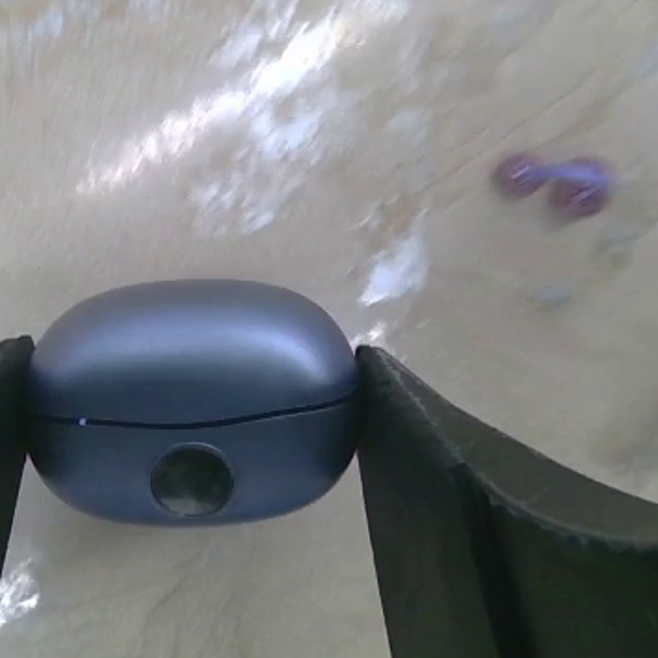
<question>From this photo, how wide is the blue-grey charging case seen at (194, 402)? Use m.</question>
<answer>around 0.059 m</answer>
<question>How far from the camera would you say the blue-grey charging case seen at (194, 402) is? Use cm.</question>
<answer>around 12.4 cm</answer>
